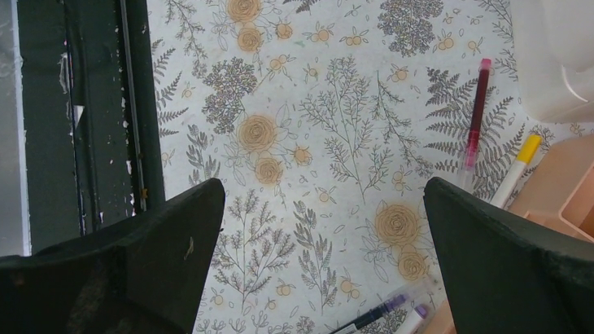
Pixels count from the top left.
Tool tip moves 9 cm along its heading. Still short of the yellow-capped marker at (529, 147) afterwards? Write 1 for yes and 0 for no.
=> 1
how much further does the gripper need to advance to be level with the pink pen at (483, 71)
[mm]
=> Still 202 mm.
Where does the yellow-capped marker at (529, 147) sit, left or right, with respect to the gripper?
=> Right, as far as I can tell.
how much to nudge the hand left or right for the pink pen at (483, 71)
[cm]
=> Maybe 16 cm right.
